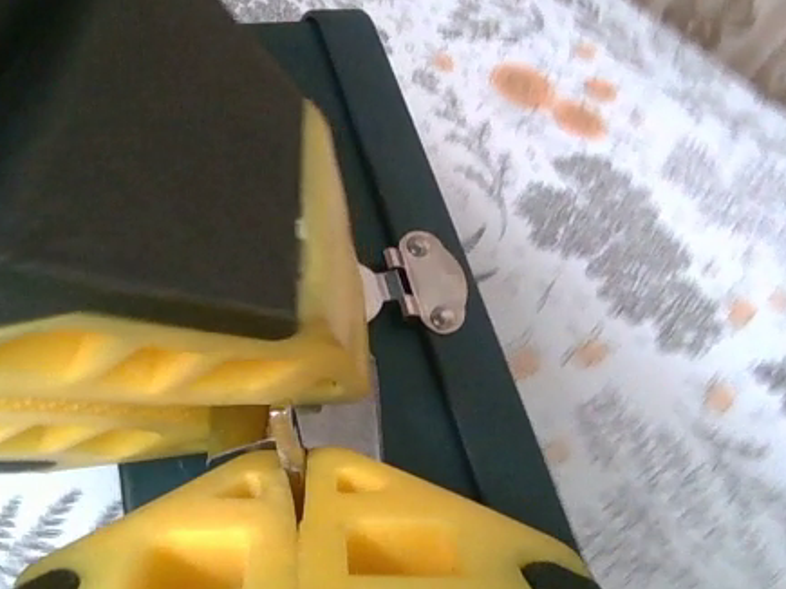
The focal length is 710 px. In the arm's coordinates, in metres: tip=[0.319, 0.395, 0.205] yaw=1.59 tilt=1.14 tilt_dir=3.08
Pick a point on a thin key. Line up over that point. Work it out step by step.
Thin key: at (284, 434)
Spot straight below the gripper: below the picture
Offset right in the picture ≈ -0.002 m
Offset up in the picture ≈ 0.004 m
Picture right, in the arm's axes = (cos(yaw), sin(yaw)) = (cos(1.59), sin(1.59)) = (-0.019, 1.000)
Picture up, in the arm's axes = (-sin(yaw), cos(yaw)) = (-1.000, -0.019)
Move = offset right × picture right + offset up × picture up = -0.002 × (-0.019, 1.000) + 0.004 × (-1.000, -0.019) = (-0.004, -0.002) m
Target = tip + move = (0.319, 0.395) + (-0.004, -0.002) = (0.315, 0.393) m
Length of the move = √((-0.004)² + (-0.002)²) = 0.004 m
Lined up already (within 0.02 m)? 0.004 < 0.02, so yes
